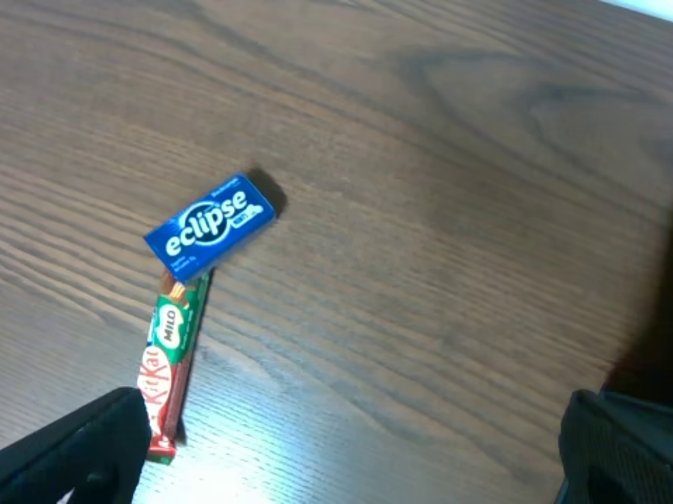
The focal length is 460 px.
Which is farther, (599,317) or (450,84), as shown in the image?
(450,84)

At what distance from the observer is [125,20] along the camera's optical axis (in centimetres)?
36.0

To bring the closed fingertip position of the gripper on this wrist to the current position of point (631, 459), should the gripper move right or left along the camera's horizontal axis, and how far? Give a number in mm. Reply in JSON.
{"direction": "right", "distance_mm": 45}

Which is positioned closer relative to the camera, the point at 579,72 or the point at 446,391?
the point at 446,391

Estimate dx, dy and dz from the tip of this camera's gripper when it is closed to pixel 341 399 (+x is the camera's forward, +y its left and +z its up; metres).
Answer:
(0.212, -0.001, -0.066)

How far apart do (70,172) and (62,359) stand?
0.136m

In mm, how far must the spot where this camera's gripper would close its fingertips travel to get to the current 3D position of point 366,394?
221

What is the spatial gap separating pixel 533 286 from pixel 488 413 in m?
0.092

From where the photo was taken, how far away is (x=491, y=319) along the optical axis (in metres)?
0.309

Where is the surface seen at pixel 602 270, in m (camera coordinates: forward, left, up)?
(0.309, -0.185, -0.013)

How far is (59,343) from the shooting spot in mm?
325

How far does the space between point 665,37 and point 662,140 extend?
8.2cm

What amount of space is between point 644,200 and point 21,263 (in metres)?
0.450

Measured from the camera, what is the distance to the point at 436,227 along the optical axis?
321 mm

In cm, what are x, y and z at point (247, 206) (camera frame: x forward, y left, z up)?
(30.4, 5.9, 3.0)

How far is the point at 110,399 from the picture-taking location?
8.7 centimetres

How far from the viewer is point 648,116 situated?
0.322 meters

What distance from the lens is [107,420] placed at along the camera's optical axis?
8.3 centimetres

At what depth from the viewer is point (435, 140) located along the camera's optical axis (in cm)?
33.0

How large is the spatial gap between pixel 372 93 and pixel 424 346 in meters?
0.188

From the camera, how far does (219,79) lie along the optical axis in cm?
34.8

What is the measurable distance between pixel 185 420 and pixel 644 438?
0.298m

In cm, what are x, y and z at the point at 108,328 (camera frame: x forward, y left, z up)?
(32.4, 16.0, -5.4)

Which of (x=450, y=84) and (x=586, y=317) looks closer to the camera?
(x=586, y=317)

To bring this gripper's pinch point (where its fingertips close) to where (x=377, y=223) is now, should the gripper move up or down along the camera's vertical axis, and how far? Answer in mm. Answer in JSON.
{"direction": "up", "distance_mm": 54}
